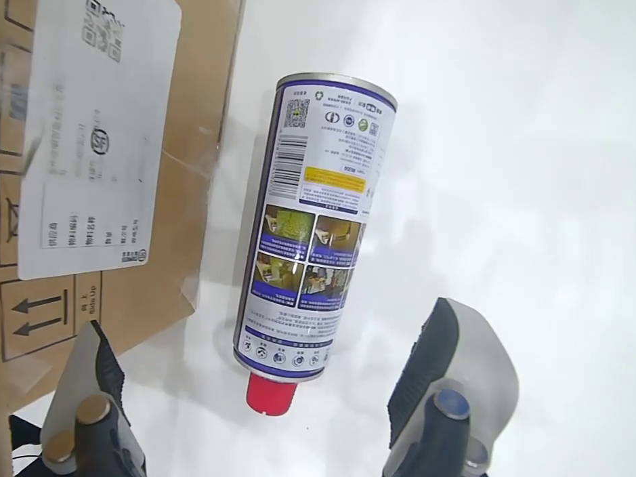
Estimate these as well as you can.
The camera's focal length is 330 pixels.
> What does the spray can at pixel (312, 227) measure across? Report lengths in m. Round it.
Roughly 0.06m.
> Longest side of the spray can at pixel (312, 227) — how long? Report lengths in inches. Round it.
Roughly 8in.
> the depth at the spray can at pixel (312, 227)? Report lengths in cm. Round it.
Roughly 17cm.
